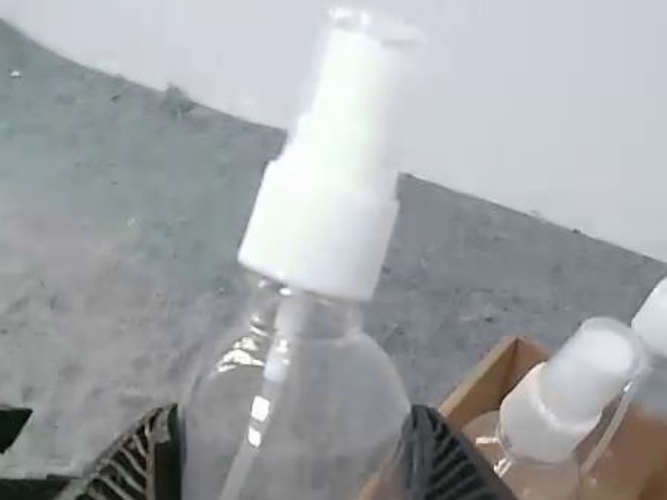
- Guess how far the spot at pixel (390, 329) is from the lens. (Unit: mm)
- 385 millimetres
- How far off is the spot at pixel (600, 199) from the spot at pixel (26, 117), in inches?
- 17.4 inches
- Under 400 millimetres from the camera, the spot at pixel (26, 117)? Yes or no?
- no
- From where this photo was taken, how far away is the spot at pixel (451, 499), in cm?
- 9.8 centimetres
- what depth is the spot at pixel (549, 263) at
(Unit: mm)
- 445 millimetres
